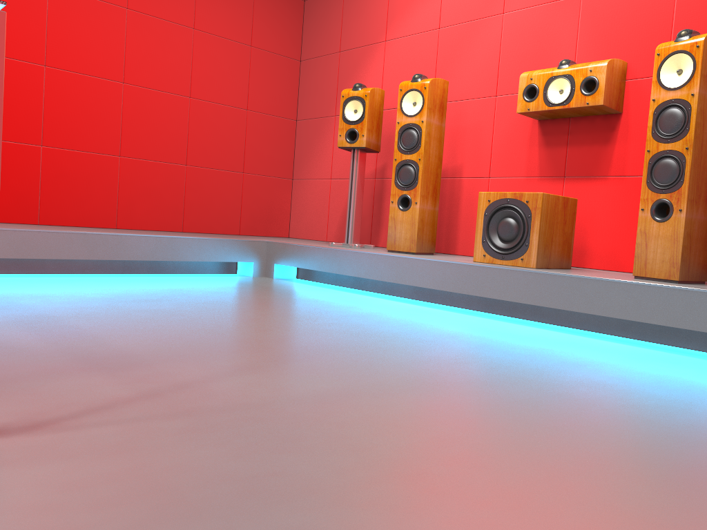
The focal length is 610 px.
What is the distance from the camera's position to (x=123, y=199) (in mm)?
4268

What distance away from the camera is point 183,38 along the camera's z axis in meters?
4.46

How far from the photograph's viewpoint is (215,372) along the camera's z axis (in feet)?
4.99

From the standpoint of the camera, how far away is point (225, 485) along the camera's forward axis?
88cm

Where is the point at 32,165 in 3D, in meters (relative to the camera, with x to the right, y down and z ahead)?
(-2.02, -0.62, 3.85)

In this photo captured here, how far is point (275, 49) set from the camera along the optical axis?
5.01 metres

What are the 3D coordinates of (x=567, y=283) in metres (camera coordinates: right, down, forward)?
(0.90, 0.08, 2.58)

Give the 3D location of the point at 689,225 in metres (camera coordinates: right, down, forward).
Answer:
(1.37, -0.16, 2.50)

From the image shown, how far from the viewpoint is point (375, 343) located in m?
2.06

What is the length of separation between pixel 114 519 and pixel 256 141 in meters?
4.43

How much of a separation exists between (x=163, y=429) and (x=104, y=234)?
2.58 metres

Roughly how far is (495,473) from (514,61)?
10.5 ft

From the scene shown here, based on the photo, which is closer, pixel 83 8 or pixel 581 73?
pixel 581 73

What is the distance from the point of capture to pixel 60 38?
12.8ft

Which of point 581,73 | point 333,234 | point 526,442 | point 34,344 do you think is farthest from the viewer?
point 333,234

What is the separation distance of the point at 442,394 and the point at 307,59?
166 inches

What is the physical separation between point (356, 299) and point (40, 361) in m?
1.92

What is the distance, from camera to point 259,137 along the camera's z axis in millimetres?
4985

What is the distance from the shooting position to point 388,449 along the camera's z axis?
1075 millimetres

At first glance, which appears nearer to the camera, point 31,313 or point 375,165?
point 31,313

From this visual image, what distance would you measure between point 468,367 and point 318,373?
18.6 inches

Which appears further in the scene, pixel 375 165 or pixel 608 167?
pixel 375 165

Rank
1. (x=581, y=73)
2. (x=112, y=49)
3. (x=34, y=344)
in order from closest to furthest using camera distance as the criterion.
1. (x=34, y=344)
2. (x=581, y=73)
3. (x=112, y=49)
